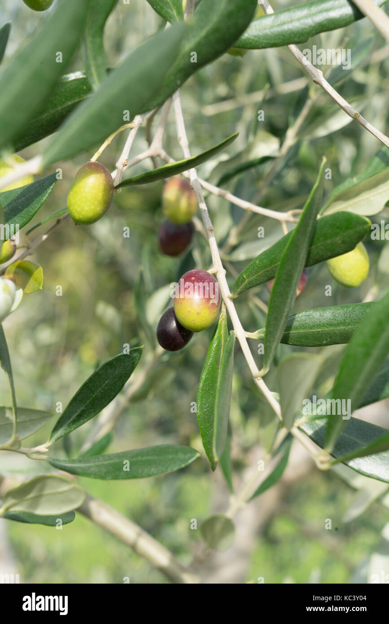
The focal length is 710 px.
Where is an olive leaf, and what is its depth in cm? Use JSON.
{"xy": [291, 270], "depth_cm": 20.2}
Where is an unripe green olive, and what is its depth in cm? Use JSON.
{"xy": [89, 193], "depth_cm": 22.3}
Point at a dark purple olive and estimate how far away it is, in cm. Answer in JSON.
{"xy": [172, 332], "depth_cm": 25.1}
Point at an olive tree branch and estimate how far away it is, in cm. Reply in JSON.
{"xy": [225, 287], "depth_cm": 22.2}
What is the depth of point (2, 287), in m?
0.213
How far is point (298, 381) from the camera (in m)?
0.193
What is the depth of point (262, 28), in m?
0.225
